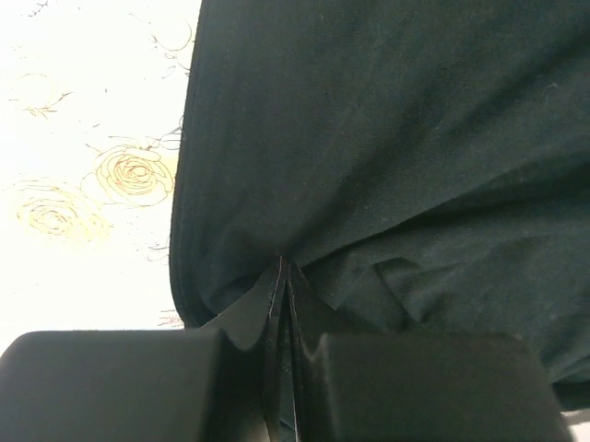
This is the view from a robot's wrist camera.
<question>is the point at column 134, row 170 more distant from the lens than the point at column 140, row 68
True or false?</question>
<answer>True</answer>
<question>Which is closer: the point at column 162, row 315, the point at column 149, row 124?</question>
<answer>The point at column 149, row 124.</answer>
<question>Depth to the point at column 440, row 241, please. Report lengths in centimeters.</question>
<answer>The point at column 440, row 241 sits about 14.2 centimeters away.</answer>
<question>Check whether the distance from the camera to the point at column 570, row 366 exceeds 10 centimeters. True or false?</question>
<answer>True</answer>
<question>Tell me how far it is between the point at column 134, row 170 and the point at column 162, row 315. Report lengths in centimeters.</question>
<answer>8.8 centimeters</answer>
